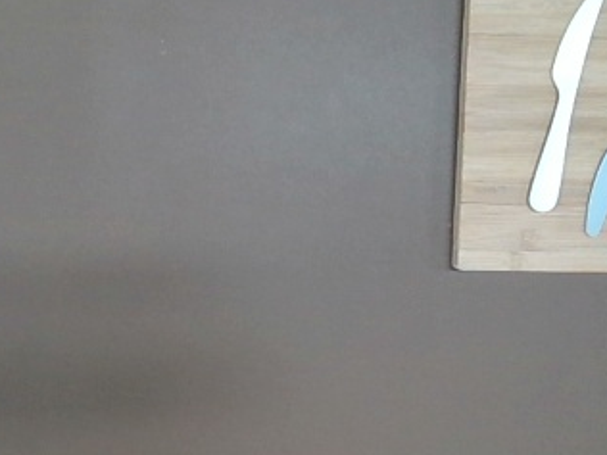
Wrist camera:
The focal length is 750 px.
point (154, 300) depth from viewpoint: 610 millimetres
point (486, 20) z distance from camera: 610 millimetres
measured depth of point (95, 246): 602 millimetres
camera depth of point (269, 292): 618 millimetres
